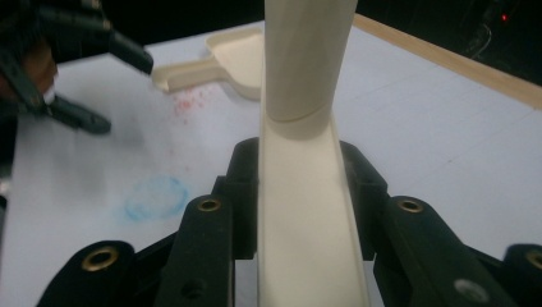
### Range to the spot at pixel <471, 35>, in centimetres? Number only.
148

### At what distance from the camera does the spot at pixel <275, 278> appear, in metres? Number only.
0.07

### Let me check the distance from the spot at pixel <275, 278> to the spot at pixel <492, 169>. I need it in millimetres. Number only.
258

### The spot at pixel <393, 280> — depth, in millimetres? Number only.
66

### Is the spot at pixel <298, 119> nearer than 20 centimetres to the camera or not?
yes

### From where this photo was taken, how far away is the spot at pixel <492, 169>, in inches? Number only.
9

